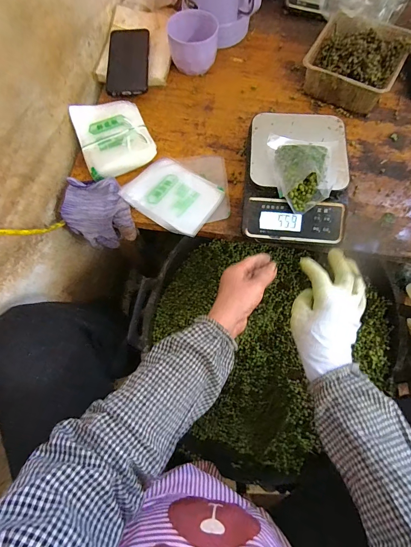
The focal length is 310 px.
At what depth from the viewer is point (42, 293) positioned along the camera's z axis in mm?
525

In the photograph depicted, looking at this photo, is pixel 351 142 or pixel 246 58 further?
pixel 246 58

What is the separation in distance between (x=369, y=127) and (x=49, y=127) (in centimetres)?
54.2

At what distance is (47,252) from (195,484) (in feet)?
1.359

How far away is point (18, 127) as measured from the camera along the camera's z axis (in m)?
0.419

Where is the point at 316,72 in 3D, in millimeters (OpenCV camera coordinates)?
(196, -354, 553)

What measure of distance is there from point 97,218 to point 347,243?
1.285 ft

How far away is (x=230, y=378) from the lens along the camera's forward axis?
1.914 ft

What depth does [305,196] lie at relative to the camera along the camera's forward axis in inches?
17.17

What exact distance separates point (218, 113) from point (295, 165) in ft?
0.755

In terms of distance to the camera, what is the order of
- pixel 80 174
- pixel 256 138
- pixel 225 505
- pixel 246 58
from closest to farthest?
1. pixel 225 505
2. pixel 256 138
3. pixel 80 174
4. pixel 246 58

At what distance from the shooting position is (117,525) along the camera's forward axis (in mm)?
260

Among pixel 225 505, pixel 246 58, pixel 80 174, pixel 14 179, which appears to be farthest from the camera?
pixel 246 58

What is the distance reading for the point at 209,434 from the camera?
0.569m

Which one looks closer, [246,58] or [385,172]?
[385,172]

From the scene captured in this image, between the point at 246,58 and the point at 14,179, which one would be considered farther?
the point at 246,58

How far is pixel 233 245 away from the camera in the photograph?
0.663 metres

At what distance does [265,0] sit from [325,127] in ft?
1.402

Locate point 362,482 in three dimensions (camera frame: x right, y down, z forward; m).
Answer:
(0.153, 0.204, 0.307)

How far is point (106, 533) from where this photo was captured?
9.79 inches

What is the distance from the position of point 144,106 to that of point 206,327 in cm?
44.8

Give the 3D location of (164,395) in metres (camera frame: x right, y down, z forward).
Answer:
(-0.043, 0.127, 0.326)

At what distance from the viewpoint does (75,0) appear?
0.501 m
